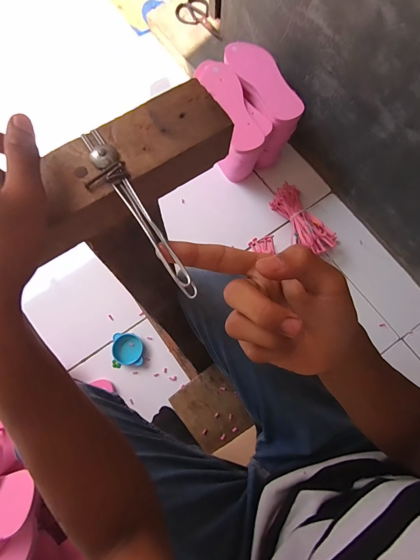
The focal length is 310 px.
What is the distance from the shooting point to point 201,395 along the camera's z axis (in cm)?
61.9

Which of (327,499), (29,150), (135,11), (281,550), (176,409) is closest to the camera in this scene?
(29,150)

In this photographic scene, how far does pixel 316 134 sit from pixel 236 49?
27.4 cm

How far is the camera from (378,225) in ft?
2.557

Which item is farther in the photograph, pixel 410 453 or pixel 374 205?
pixel 374 205

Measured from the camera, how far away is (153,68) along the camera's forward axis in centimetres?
98.9

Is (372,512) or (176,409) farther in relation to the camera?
(176,409)

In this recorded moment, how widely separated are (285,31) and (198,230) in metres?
0.493

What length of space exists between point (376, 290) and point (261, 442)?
1.600ft

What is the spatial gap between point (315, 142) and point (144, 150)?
71.4 cm

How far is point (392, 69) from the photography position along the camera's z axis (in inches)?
22.08

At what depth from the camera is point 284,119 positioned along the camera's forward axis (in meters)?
0.686

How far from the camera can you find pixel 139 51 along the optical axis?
3.341ft

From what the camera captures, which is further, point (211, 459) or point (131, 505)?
point (211, 459)

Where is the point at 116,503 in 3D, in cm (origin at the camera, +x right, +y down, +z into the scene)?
(-7.6, 18.1, 25.4)

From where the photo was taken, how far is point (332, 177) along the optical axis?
0.828m

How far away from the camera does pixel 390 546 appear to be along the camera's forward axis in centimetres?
23.0

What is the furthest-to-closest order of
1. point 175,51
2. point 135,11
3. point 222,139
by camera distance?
point 135,11 → point 175,51 → point 222,139

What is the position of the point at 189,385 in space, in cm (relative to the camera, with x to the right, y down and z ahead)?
(-4.1, 21.1, 62.4)

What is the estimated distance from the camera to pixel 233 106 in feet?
2.244

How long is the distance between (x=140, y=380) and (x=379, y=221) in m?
0.691

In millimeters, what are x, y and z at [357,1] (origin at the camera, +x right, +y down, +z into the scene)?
(256, -484, 544)

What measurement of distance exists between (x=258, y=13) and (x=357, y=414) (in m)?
0.867
